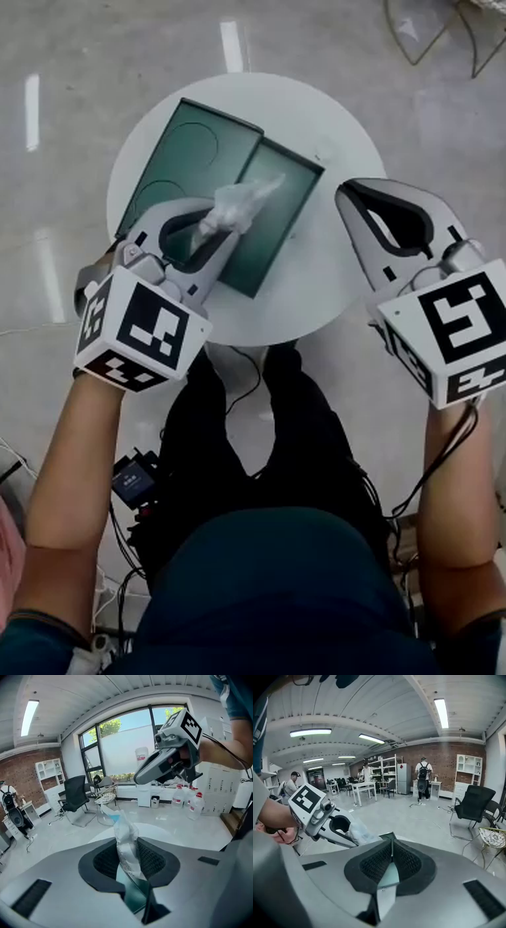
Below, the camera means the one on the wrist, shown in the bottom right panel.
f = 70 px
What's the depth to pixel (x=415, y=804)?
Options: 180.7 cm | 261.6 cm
261.6 cm
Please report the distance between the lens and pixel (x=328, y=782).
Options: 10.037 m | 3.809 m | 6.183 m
6.183 m
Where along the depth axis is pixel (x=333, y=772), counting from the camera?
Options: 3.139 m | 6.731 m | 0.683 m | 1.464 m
6.731 m
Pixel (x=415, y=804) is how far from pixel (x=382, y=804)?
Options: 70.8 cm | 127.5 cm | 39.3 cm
127.5 cm
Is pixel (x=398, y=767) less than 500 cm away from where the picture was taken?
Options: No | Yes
Yes
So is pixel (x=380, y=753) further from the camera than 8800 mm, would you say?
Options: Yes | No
No
